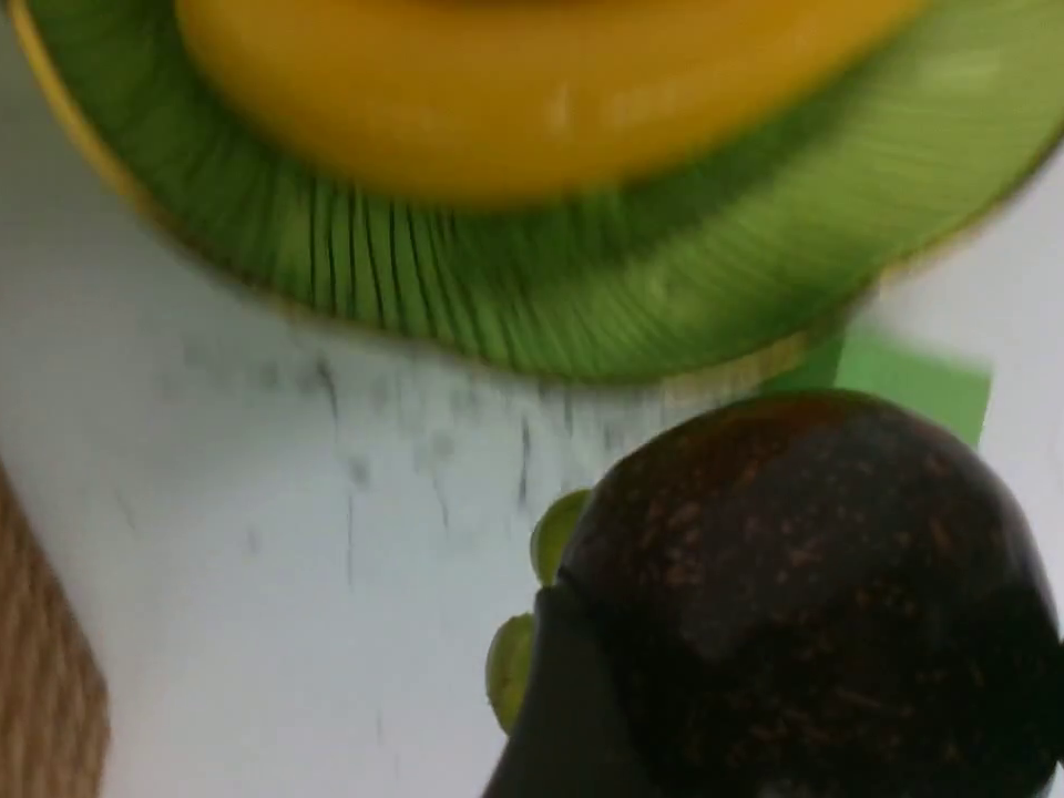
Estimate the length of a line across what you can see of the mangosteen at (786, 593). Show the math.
Physical span ≈ 5.2 cm
Endpoints: (575, 593), (1050, 593)
Apparent span = 1050 - 575 = 475 px
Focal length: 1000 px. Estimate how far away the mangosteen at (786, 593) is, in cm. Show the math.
Depth = focal length * physical span / apparent span = 1000 * 5.2 / 475 = 10.9 cm
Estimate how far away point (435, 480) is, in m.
0.23
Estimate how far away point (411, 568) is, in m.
0.23
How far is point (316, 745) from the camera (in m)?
0.23
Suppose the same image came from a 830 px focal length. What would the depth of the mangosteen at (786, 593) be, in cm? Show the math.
Depth = focal length * physical span / apparent span = 830 * 5.2 / 475 = 9.1 cm
